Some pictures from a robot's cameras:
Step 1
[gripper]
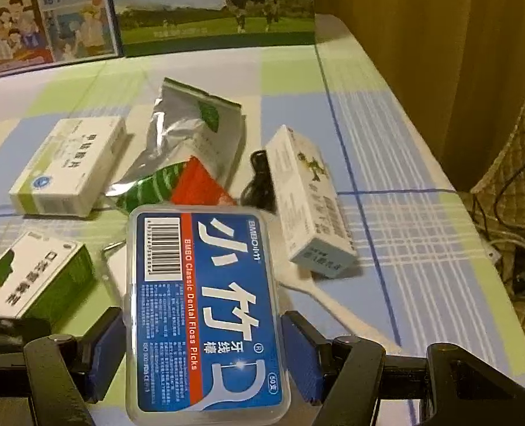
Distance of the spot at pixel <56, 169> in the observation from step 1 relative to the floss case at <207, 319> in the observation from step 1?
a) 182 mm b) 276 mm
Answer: b)
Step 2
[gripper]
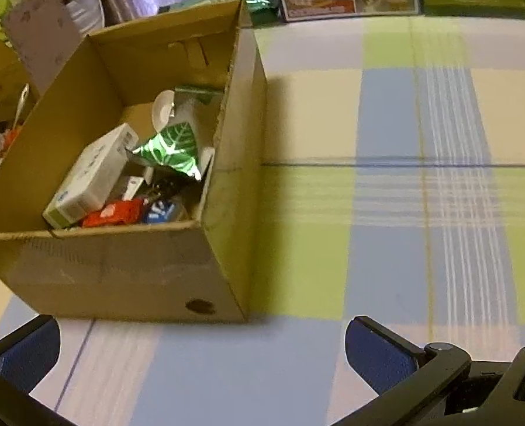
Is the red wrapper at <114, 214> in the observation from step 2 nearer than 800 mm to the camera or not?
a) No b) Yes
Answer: b)
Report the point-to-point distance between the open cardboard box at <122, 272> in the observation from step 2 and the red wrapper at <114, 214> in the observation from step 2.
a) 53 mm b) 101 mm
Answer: b)
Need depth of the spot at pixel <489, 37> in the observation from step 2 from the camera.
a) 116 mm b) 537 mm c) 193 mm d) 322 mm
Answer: b)
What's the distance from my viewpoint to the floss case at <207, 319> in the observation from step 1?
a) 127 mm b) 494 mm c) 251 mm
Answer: a)
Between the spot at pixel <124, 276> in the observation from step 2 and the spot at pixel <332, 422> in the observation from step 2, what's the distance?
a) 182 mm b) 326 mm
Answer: a)
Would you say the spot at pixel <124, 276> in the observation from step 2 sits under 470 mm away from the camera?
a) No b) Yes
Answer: b)
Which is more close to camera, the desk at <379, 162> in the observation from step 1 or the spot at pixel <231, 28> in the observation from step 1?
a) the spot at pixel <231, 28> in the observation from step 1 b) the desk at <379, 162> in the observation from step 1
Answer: b)
